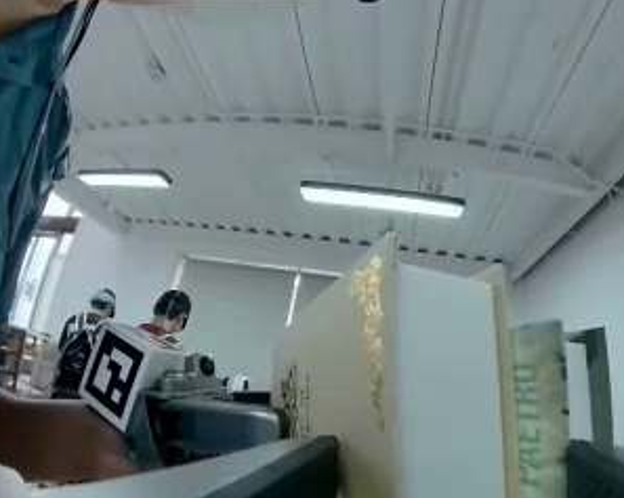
does the spot at (320,223) sit further than 5 feet away from the lens
Reply YES or NO.
Answer: YES
Give me the range from the camera to the spot at (601,234). Report lengths in feet.
Answer: 5.3 feet
Judging from the image, how far is the spot at (576,278) from the spot at (320,223), in feet?
Answer: 8.8 feet
